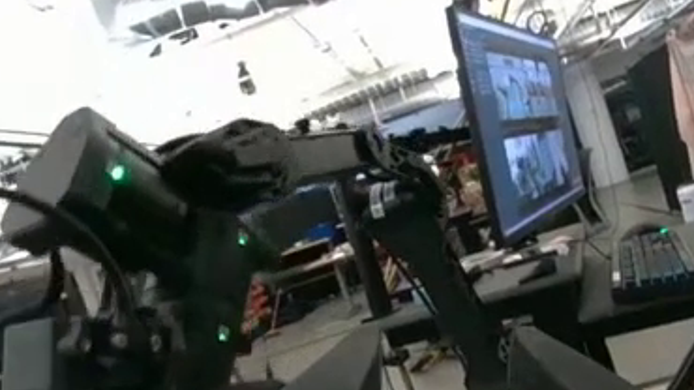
The surface at (173, 85) has a depth from the camera of 4.73 metres.
The surface at (614, 47) has a depth from the camera of 4.60 metres.
Seen from the camera, the surface at (494, 111) lies further off than the surface at (385, 218) by about 0.49 metres.
The z-distance from the camera to the surface at (141, 32) is 3.99 metres.
